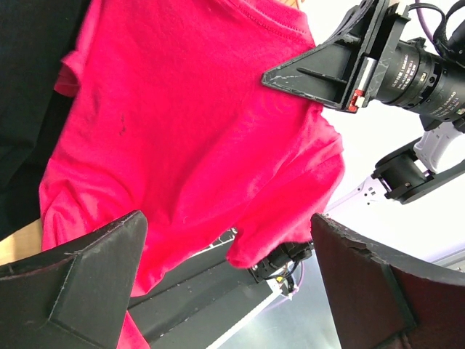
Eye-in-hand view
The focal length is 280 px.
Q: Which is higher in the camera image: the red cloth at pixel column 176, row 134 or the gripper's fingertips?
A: the red cloth at pixel column 176, row 134
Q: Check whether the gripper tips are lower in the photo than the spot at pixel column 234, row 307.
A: no
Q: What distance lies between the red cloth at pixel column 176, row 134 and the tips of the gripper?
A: around 8.0 in
